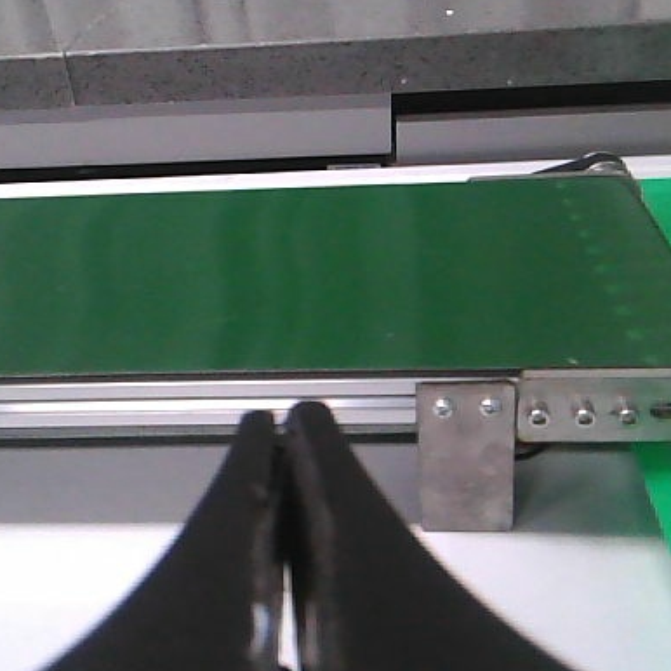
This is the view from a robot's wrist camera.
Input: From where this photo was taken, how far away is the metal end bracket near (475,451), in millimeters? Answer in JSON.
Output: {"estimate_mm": 284}
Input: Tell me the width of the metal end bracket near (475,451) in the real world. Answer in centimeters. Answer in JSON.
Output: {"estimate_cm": 3.1}
